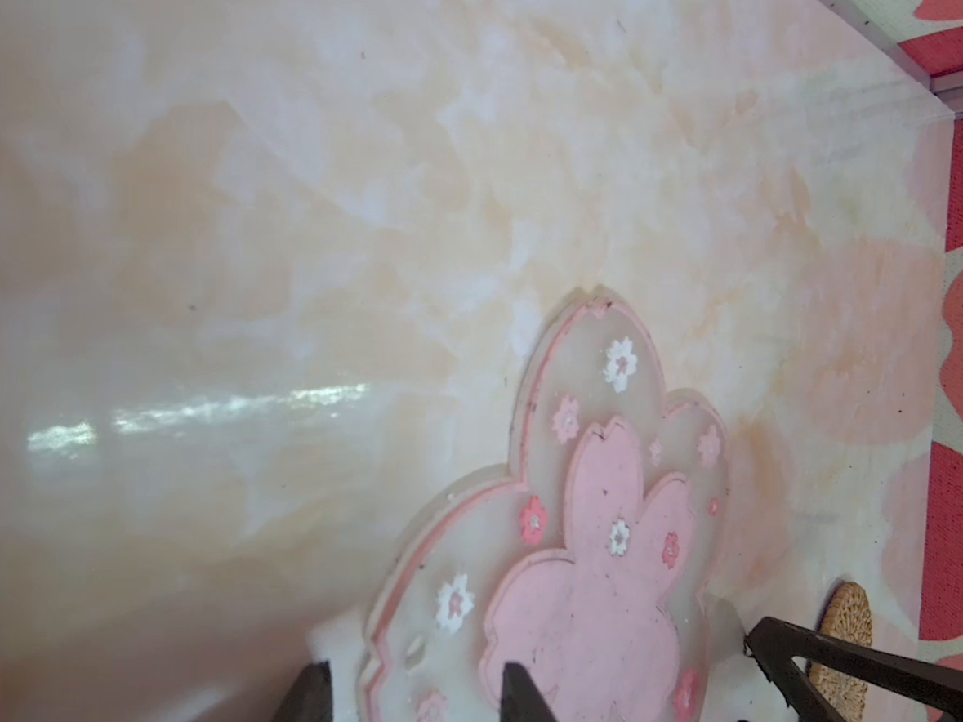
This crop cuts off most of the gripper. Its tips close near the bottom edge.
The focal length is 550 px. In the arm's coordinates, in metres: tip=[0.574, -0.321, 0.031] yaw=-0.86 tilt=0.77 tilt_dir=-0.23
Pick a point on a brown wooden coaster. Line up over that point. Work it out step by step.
Brown wooden coaster: pixel (847, 618)
Where the gripper would land: (367, 658)
Offset right in the picture ≈ 0.308 m
Offset up in the picture ≈ -0.082 m (measured parallel to the ground, though from here the point appears above the landing spot)
Picture right, in the arm's axes = (cos(yaw), sin(yaw)) = (cos(-0.86), sin(-0.86)) = (0.652, -0.758)
Picture up, in the arm's axes = (-sin(yaw), cos(yaw)) = (0.758, 0.652)
Move = offset right × picture right + offset up × picture up = 0.308 × (0.652, -0.758) + (-0.082) × (0.758, 0.652) = (0.139, -0.287) m
New position = tip + move = (0.574, -0.321) + (0.139, -0.287) = (0.713, -0.608) m
Distance to move = √(0.139² + (-0.287)²) = 0.319 m
Lined up to begin with (within 0.02 m)? 0.319 ≥ 0.02, so no
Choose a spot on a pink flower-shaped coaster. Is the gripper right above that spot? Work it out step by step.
Pink flower-shaped coaster: pixel (553, 563)
Where the gripper would land: (367, 658)
Offset right in the picture ≈ 0.056 m
Offset up in the picture ≈ 0.004 m
Picture right, in the arm's axes = (cos(yaw), sin(yaw)) = (cos(-0.86), sin(-0.86)) = (0.652, -0.758)
Picture up, in the arm's axes = (-sin(yaw), cos(yaw)) = (0.758, 0.652)
Move = offset right × picture right + offset up × picture up = 0.056 × (0.652, -0.758) + 0.004 × (0.758, 0.652) = (0.040, -0.040) m
New position = tip + move = (0.574, -0.321) + (0.040, -0.040) = (0.614, -0.361) m
Distance to move = √(0.040² + (-0.040)²) = 0.057 m
Lined up (within 0.02 m)? 0.057 ≥ 0.02, so no
